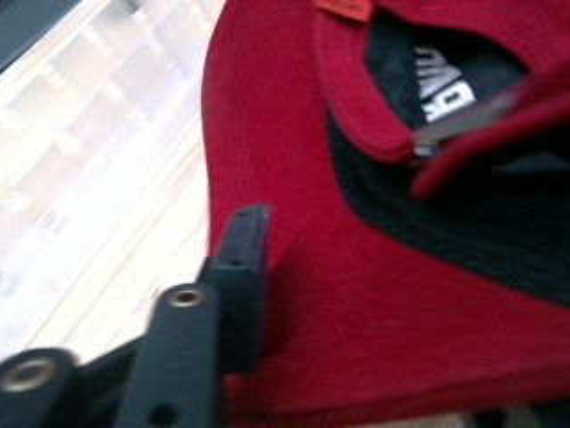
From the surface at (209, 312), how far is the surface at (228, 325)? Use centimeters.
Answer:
That's roughly 1.1 centimeters.
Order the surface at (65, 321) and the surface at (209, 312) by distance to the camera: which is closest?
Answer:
Closer: the surface at (209, 312)
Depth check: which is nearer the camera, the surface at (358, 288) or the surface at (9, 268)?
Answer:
The surface at (358, 288) is nearer the lens.
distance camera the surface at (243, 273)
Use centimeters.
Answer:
Estimated at 7.2 centimeters.
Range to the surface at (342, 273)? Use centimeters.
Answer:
Maybe 9.5 centimeters.
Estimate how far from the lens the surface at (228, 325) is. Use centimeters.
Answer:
Close to 7.0 centimeters.
